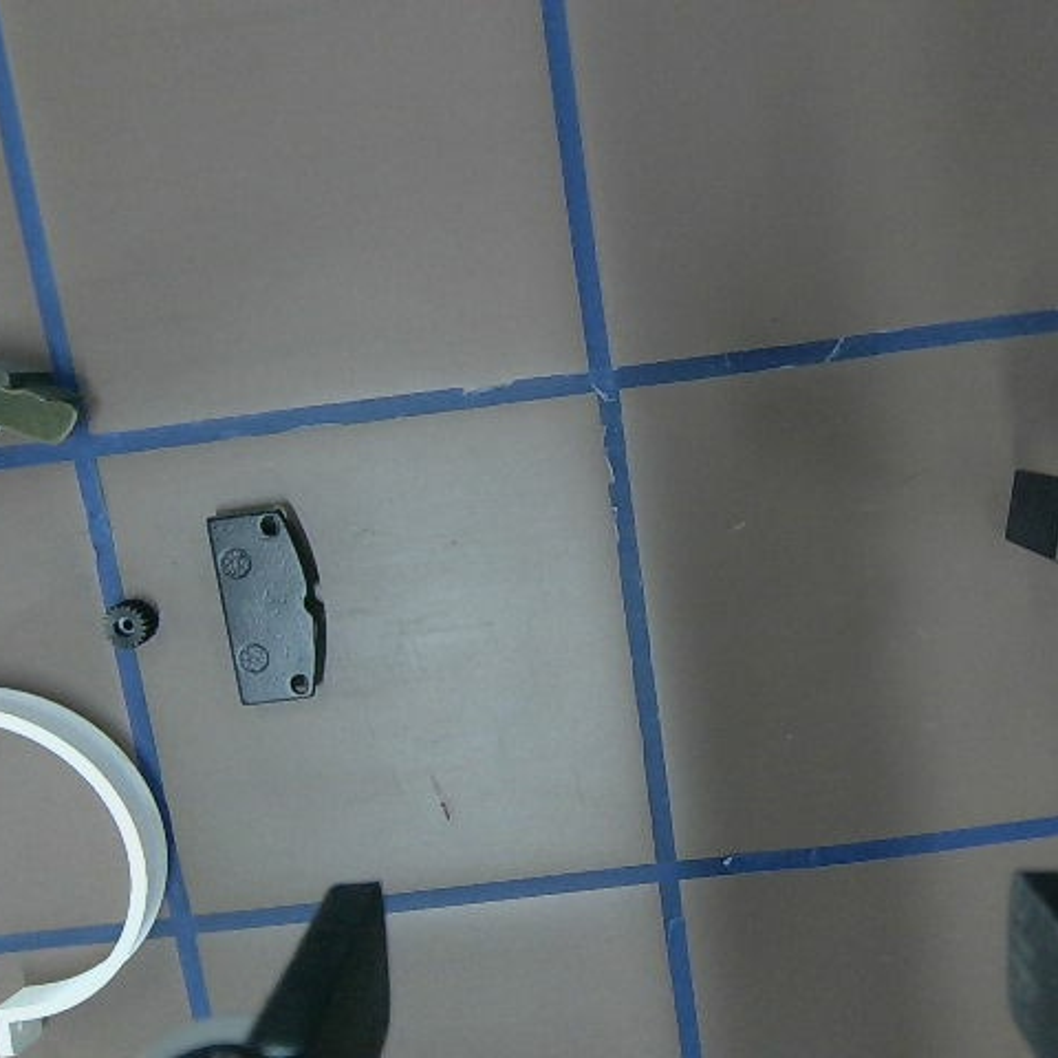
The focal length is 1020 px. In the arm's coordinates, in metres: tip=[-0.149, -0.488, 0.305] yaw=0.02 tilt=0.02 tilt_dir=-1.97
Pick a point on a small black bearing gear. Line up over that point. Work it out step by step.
Small black bearing gear: pixel (131, 622)
Spot straight below the gripper: (647, 570)
Gap right in the image ≈ -0.237 m
Gap up in the image ≈ -0.019 m
Image right, in the arm's axes = (cos(yaw), sin(yaw)) = (cos(0.02), sin(0.02)) = (1.000, 0.020)
Image up, in the arm's axes = (-sin(yaw), cos(yaw)) = (-0.020, 1.000)
Move = gap right × image right + gap up × image up = -0.237 × (1.000, 0.020) + (-0.019) × (-0.020, 1.000) = (-0.237, -0.024) m
Goal = tip + move = (-0.149, -0.488) + (-0.237, -0.024) = (-0.386, -0.512) m
Distance to move = √((-0.237)² + (-0.024)²) = 0.238 m
Lined up before the move (within 0.02 m)? 0.238 ≥ 0.02, so no
